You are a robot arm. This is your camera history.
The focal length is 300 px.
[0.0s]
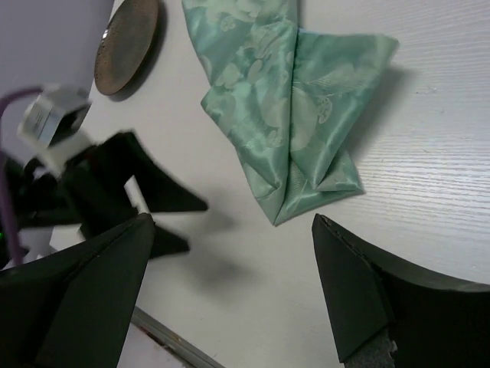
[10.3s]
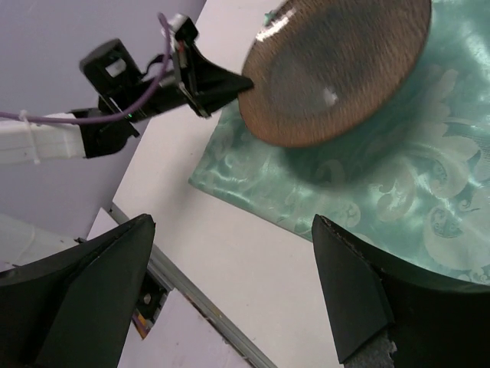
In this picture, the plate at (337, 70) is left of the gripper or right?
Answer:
right
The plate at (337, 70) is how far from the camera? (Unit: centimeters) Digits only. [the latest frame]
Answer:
35.5
